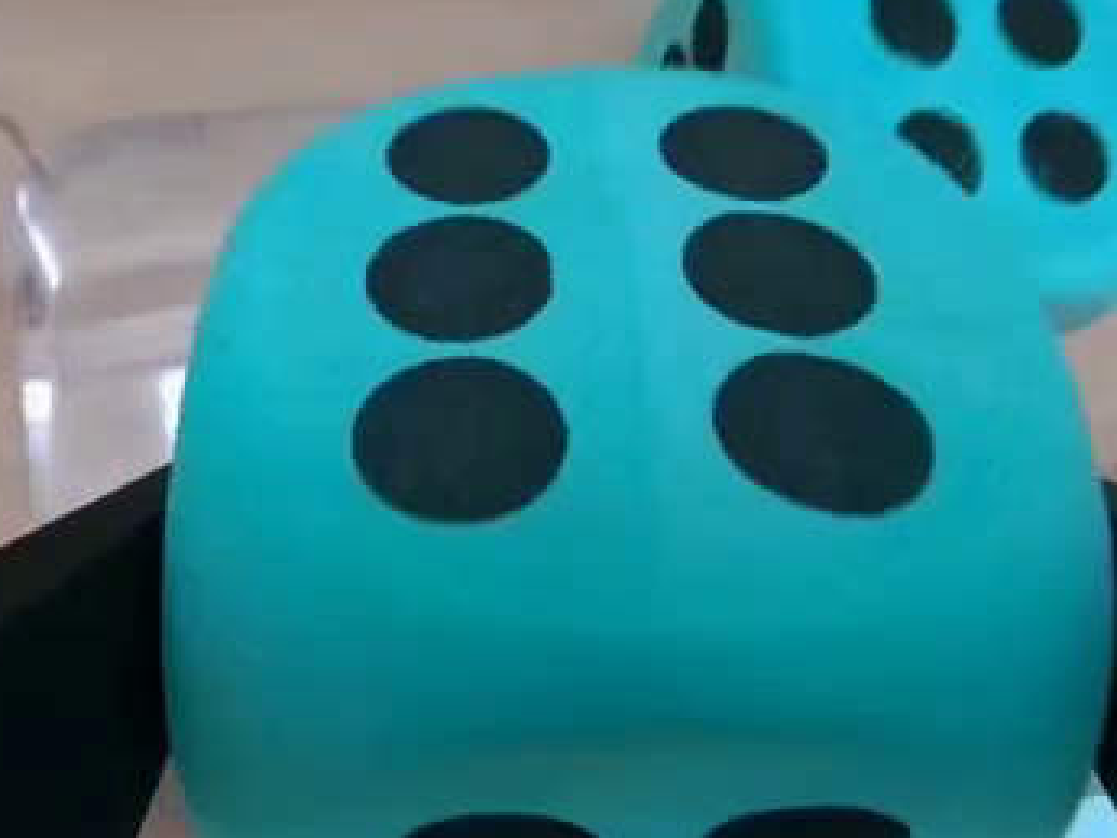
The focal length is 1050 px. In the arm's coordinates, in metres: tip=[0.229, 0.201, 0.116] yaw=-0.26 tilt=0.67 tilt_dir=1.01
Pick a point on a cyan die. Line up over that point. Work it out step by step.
Cyan die: at (620, 383)
Where the gripper would land: (624, 510)
Offset right in the image ≈ -0.011 m
Offset up in the image ≈ 0.005 m
Image right, in the arm's axes = (cos(yaw), sin(yaw)) = (cos(-0.26), sin(-0.26)) = (0.966, -0.257)
Image up, in the arm's axes = (-sin(yaw), cos(yaw)) = (0.257, 0.966)
Move = offset right × image right + offset up × image up = -0.011 × (0.966, -0.257) + 0.005 × (0.257, 0.966) = (-0.009, 0.008) m
Goal = tip + move = (0.229, 0.201) + (-0.009, 0.008) = (0.220, 0.209) m
Distance to move = √((-0.009)² + 0.008²) = 0.012 m
Lined up to begin with (within 0.02 m)? 0.012 < 0.02, so yes
